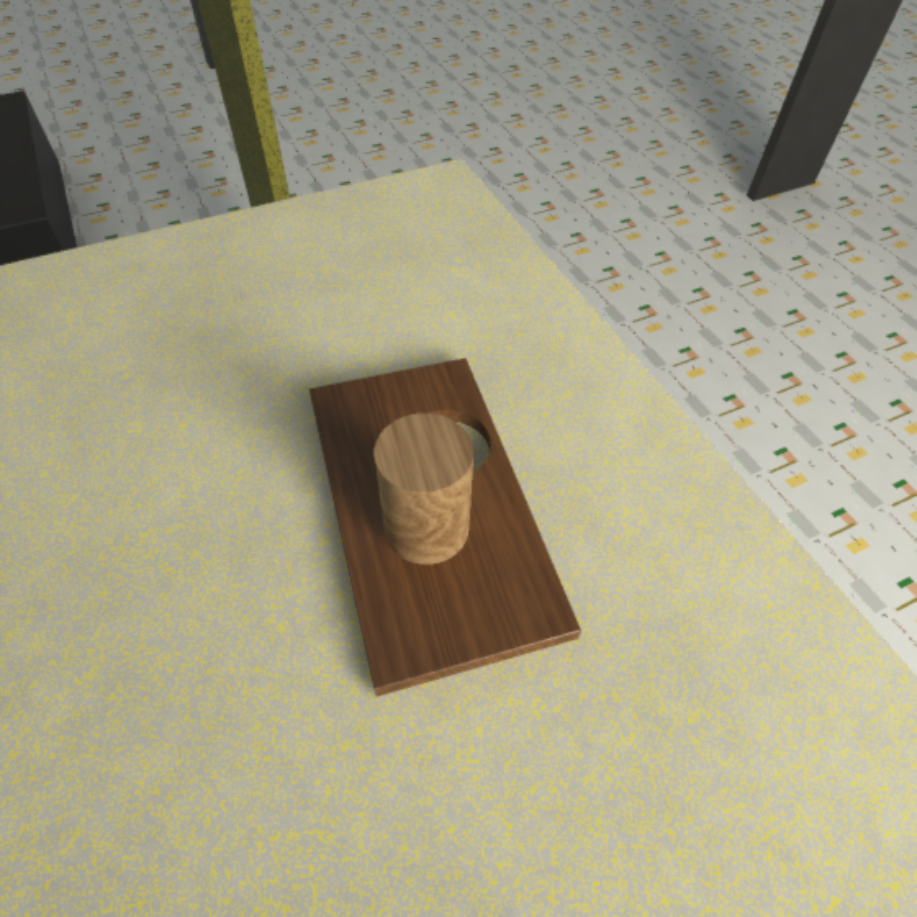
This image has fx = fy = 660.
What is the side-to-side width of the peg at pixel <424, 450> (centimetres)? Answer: 4.1 centimeters
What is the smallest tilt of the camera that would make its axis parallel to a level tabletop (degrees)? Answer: 53°
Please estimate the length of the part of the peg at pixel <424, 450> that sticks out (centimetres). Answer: 6.1 centimeters
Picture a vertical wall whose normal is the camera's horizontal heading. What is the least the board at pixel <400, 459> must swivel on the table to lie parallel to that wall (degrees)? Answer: 74°
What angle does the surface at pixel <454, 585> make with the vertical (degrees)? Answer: 90°
